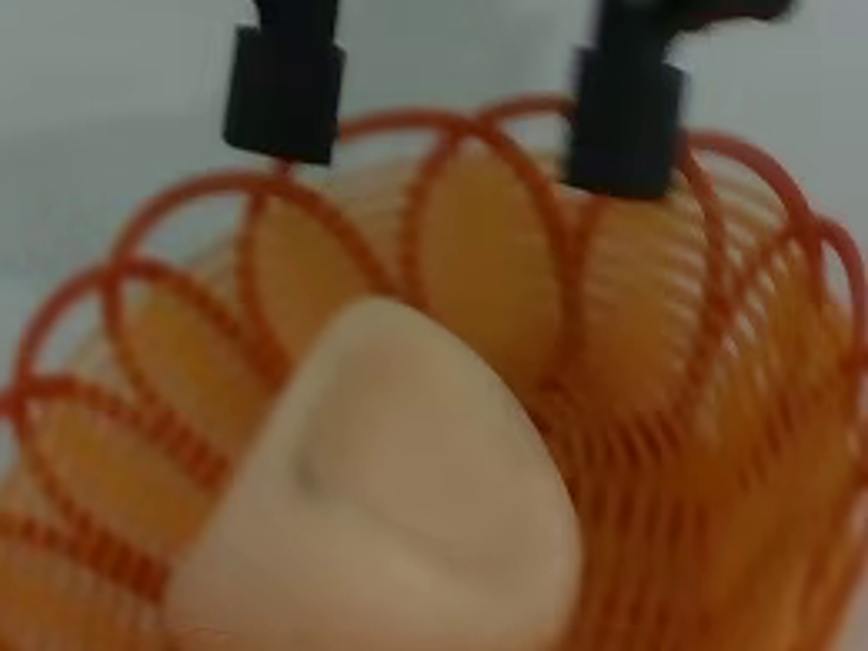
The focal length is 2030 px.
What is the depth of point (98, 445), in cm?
32.1
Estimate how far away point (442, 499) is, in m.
0.283
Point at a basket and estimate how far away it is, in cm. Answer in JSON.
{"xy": [709, 519], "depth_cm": 31.7}
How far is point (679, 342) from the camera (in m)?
0.345
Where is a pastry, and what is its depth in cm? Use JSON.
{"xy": [375, 519], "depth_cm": 27.8}
